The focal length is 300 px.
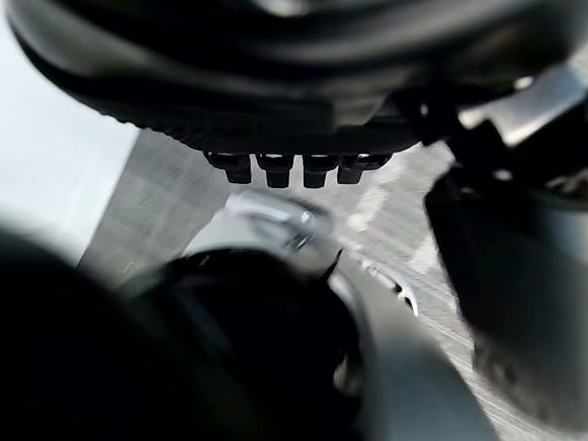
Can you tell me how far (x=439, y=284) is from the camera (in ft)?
1.969

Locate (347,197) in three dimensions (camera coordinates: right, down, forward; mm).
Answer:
(109, -45, 601)

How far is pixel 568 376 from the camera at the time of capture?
0.052 m

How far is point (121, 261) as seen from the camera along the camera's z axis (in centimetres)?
70.3

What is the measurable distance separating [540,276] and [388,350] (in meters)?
0.039

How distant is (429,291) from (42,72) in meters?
0.660

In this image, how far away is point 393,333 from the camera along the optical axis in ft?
0.319

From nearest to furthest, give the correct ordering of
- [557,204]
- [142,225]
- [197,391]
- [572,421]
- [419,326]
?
1. [557,204]
2. [572,421]
3. [197,391]
4. [419,326]
5. [142,225]

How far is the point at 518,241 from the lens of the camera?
0.043 meters

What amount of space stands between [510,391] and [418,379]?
3.0 cm

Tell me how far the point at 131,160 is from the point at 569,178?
74.6cm

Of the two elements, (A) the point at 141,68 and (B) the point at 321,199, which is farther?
(B) the point at 321,199

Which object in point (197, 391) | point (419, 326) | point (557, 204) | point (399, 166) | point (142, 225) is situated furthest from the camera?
point (142, 225)

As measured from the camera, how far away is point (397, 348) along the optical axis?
69 mm

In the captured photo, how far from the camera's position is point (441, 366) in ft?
0.220

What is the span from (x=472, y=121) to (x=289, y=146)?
0.147 feet

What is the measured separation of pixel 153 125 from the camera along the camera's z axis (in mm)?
69

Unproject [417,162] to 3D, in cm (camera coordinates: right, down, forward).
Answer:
(23.8, -11.1, 57.6)

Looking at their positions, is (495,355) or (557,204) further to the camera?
(495,355)

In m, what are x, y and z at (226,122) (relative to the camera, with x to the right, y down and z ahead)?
(-0.014, -0.021, 0.065)

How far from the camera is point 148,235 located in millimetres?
685

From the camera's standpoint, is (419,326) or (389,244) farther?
(389,244)
